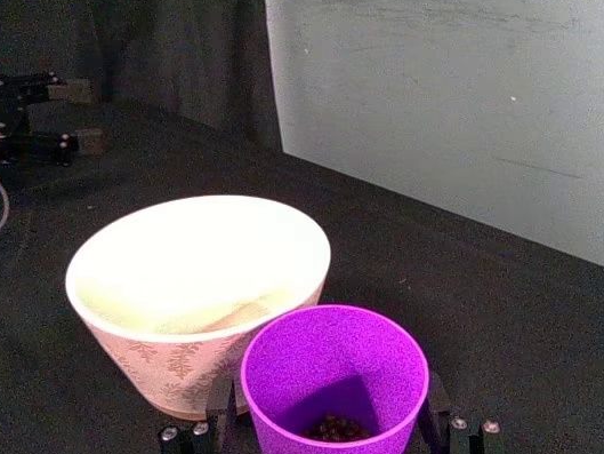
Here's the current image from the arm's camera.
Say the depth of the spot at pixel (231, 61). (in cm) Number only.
87.8
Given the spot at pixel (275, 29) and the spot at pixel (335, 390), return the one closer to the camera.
spot at pixel (335, 390)
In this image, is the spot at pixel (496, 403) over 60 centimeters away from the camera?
no
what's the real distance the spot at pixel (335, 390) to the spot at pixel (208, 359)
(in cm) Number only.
5.5
